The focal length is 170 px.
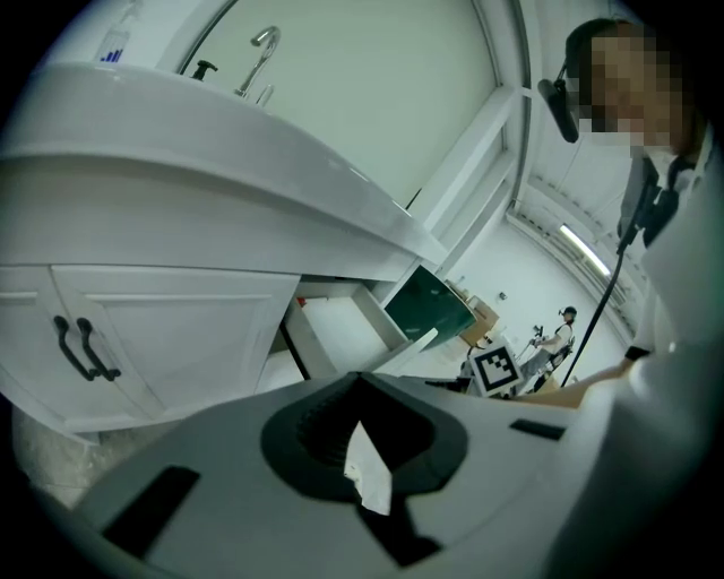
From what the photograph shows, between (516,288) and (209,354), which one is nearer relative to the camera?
(209,354)

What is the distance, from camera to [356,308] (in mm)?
504

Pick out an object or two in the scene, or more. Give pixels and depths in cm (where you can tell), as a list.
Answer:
- faucet (259, 59)
- open drawer (338, 331): 39.2 cm
- cabinet doors (157, 338)

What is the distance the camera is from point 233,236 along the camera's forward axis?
0.441ft

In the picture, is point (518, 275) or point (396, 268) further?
point (518, 275)

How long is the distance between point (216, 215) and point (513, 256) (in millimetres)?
4738

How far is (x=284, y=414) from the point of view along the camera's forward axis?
5.6 centimetres

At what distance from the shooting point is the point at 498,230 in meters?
3.227

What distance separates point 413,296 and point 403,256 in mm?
706

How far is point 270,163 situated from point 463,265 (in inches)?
143.76

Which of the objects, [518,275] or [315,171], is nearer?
[315,171]

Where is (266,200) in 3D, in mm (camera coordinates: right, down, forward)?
(-86, -82, 132)

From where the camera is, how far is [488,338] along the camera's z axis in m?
3.409

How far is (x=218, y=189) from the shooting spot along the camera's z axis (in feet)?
0.325

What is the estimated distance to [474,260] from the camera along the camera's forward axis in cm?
357.7

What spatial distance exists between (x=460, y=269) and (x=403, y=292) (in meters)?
2.803

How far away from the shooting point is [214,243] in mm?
126

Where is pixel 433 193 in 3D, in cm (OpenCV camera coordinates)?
(58.4, -78.4, 121.4)
